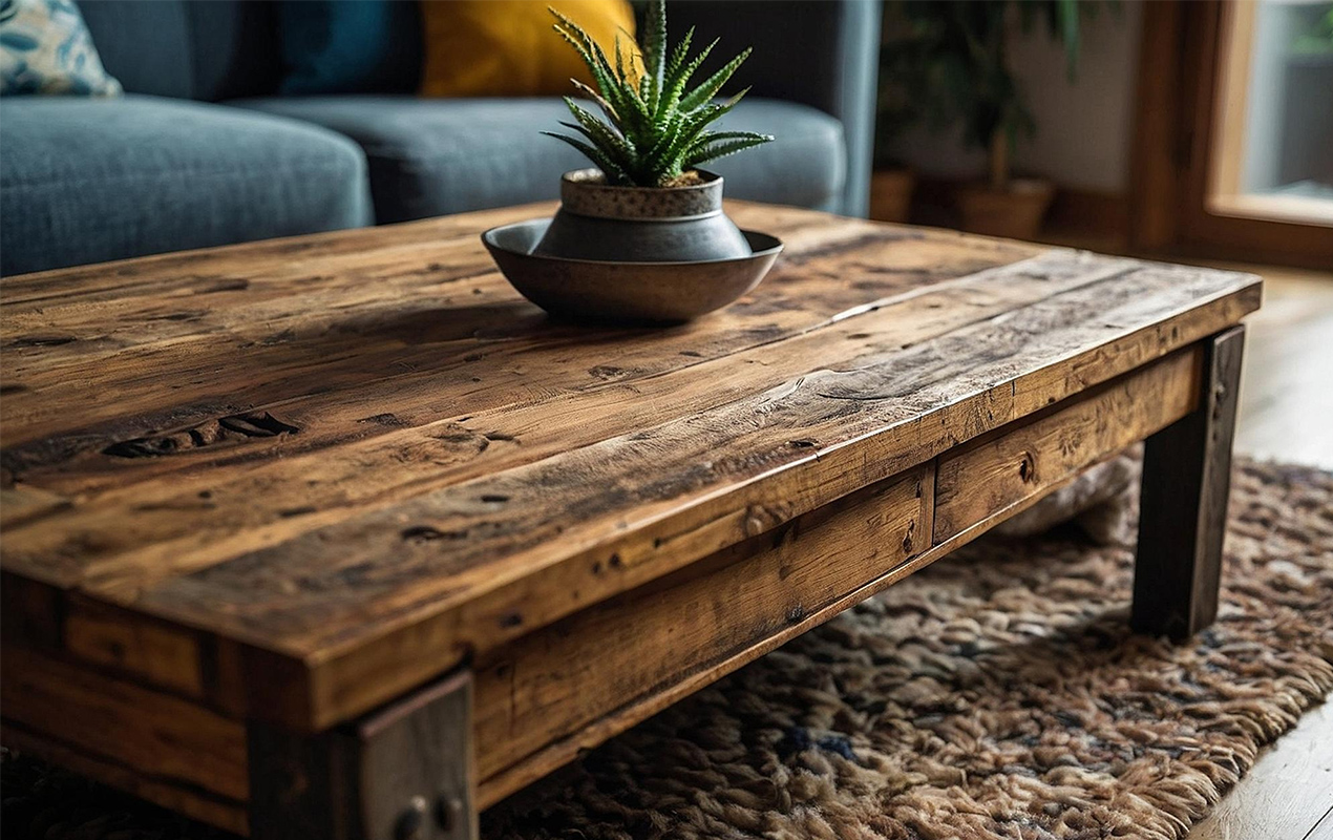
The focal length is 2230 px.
is the dark wood table leg near (1189, 503) thinner than 0.06 meters across
=> no
Figure out the length of the speckled gray pot near (640, 223).
=> approx. 0.17 meters
In terms of depth, which comes first from the camera: the gray ceramic bowl near (626, 280) or the dark wood table leg near (1189, 503)?
=> the gray ceramic bowl
how long is the dark wood table leg near (1189, 503)
=> approx. 0.31 meters
I'd like the distance from the camera to the reclaimed wood plank near (657, 509).
=> approx. 1.52 meters
